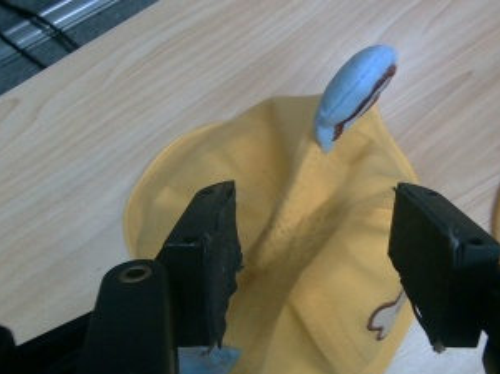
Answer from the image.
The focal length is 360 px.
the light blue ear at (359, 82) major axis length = 3.6cm.
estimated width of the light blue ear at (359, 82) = 1.6cm.
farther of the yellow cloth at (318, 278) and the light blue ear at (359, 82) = The yellow cloth.
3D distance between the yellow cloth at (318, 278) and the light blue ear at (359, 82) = 7.7cm.
